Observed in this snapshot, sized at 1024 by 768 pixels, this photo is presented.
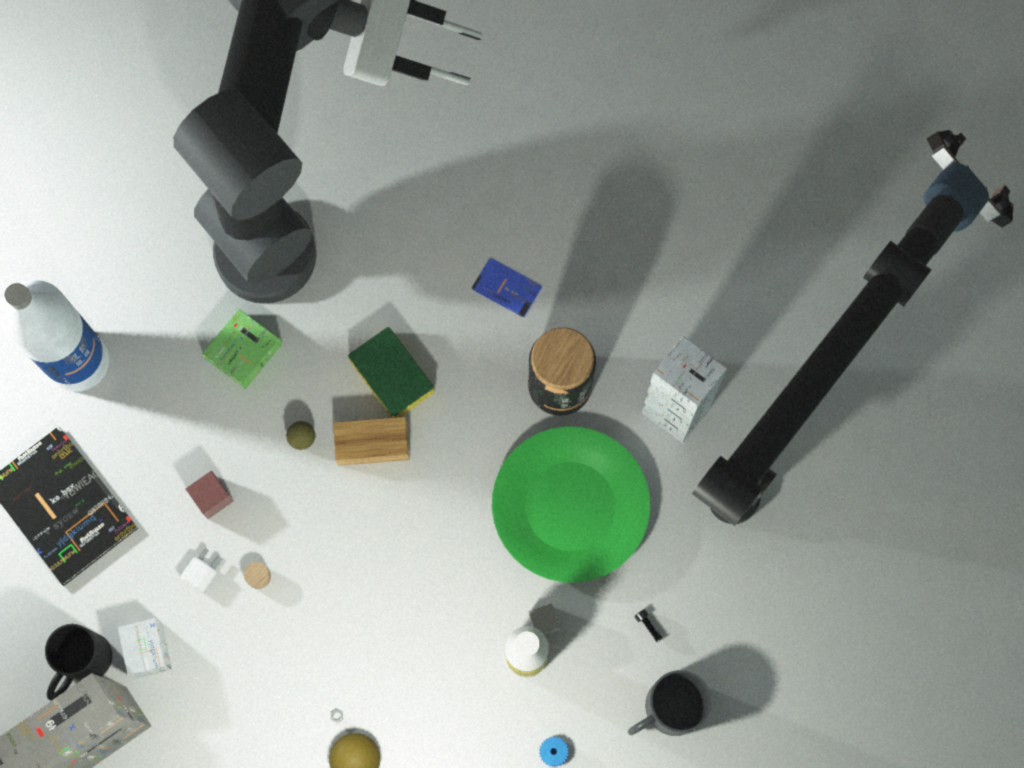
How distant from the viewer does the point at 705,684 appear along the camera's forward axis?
88.81 inches

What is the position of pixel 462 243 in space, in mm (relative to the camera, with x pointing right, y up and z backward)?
(-70, 199, -2497)

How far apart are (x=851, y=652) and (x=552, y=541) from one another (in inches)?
16.74

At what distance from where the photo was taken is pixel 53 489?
2.398 meters

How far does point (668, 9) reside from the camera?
2587 mm

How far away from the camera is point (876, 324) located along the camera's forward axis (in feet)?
6.382

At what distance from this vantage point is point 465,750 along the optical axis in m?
2.321

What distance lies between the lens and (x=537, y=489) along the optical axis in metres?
2.404

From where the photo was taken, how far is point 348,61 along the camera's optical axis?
2359 mm

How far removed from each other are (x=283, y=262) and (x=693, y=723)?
0.824 m

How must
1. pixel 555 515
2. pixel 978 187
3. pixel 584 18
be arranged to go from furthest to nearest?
pixel 584 18 > pixel 555 515 > pixel 978 187

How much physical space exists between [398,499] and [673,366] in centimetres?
43.9

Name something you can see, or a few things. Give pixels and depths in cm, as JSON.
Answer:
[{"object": "box", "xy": [242, 348], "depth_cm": 242.9}, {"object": "card", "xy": [506, 287], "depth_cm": 248.0}]

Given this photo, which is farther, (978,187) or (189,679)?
(189,679)

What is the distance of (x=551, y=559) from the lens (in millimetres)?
2374

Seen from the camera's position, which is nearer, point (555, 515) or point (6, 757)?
point (6, 757)

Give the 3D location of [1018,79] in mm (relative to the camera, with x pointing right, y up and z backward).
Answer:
(735, 442, -2558)

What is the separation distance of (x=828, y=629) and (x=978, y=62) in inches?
33.91
